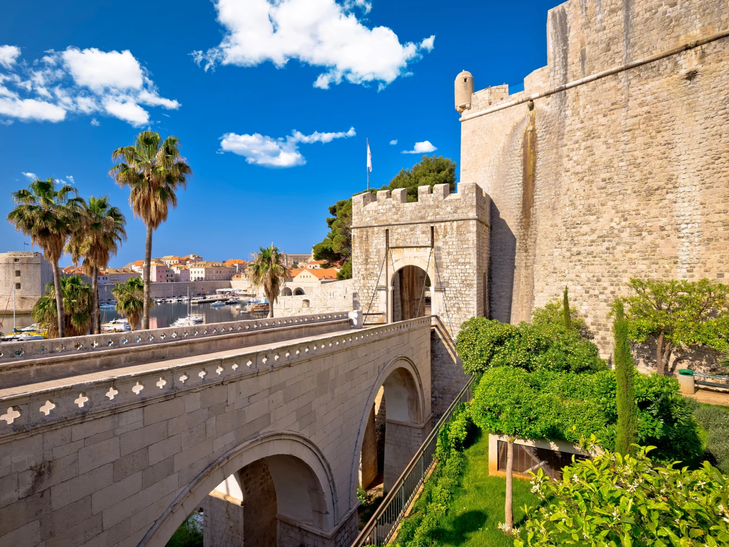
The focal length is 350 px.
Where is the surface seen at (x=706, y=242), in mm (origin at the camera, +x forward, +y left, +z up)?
(11969, -11560, 1054)

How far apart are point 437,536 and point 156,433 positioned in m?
6.49

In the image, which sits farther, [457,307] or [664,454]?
[457,307]

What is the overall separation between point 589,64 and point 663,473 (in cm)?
1649

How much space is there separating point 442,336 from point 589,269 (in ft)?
21.7

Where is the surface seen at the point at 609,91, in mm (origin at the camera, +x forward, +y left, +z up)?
(14141, -9769, 7261)

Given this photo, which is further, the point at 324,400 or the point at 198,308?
the point at 198,308

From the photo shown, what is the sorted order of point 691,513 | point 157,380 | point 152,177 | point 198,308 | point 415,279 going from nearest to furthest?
point 691,513, point 157,380, point 152,177, point 415,279, point 198,308

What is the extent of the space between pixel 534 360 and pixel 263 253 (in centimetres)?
1582

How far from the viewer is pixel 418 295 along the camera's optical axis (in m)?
22.0

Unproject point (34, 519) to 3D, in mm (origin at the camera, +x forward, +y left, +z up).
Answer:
(3590, 3338, -2494)

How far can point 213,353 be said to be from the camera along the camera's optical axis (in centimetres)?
801

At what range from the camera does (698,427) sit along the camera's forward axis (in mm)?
8352

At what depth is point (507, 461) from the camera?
7.81 m

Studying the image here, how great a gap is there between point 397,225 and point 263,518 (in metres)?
12.2

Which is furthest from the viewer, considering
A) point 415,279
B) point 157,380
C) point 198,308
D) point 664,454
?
point 198,308

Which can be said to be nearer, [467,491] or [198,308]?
[467,491]

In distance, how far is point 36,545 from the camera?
11.8ft

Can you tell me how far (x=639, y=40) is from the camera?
1341cm

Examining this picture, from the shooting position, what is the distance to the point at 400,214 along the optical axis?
1650 centimetres

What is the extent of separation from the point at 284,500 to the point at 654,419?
8493 mm

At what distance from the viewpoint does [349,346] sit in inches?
360

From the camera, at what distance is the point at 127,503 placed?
14.3ft
